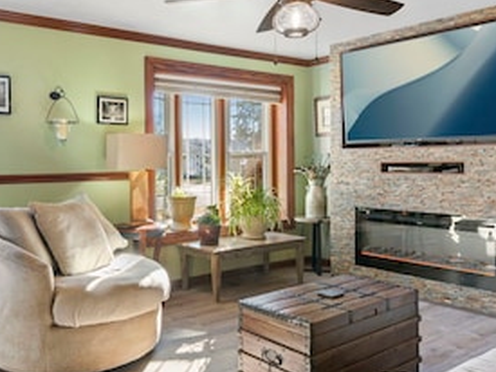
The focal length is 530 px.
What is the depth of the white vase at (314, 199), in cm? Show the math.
Edges: (315, 179), (315, 218)
True span ≈ 40.6 cm
Span in the image = 218 − 179 = 39 px
Depth = focal length × true span ÷ span in the image = 530 × 40.6 ÷ 39 = 551.7 cm
